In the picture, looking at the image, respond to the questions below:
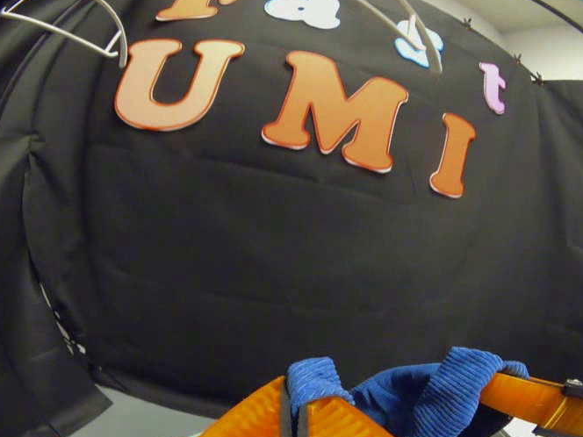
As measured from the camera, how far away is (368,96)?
644mm

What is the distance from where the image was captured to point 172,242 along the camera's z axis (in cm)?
64.9

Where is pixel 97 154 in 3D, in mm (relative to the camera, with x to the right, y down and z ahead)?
(-485, -194, 569)

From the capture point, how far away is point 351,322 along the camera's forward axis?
0.762 m

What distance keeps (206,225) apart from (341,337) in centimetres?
54.1

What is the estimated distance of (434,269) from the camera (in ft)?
2.540

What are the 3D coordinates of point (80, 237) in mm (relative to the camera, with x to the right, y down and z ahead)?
(-592, 43, 623)

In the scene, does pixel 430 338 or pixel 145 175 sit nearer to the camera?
pixel 145 175

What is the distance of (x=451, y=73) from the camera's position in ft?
2.298

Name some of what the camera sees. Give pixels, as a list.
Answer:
- blue ribbed garment (430, 402)

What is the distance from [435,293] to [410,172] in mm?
447

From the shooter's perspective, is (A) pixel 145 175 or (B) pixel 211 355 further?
(B) pixel 211 355

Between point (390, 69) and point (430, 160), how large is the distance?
0.318m

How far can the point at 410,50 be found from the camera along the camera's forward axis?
0.660 m

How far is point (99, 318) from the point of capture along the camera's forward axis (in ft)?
2.187

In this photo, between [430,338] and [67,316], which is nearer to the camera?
[67,316]

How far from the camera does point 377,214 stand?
707 mm

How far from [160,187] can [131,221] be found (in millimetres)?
123
